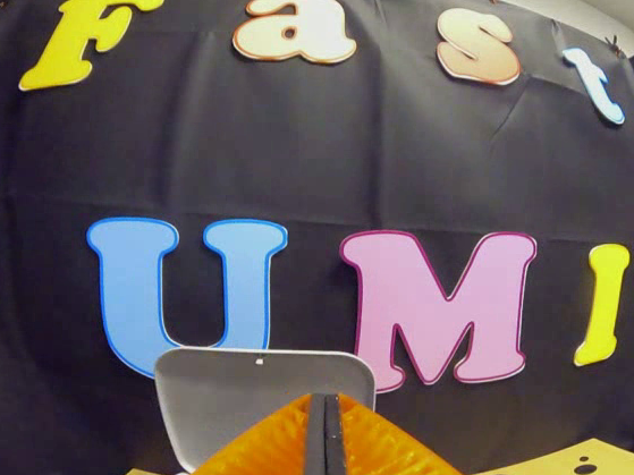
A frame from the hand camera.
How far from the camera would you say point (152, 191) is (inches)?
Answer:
About 21.1in.
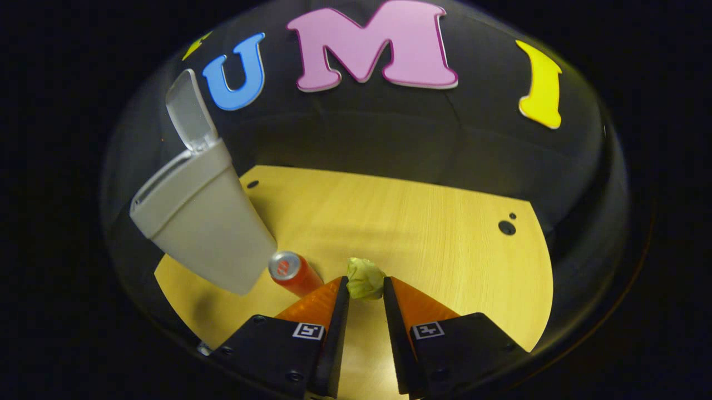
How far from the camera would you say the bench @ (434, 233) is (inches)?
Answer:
About 14.3in.
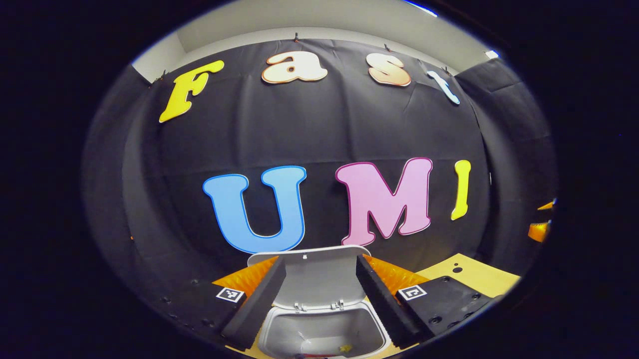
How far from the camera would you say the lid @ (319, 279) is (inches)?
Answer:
About 8.7in.
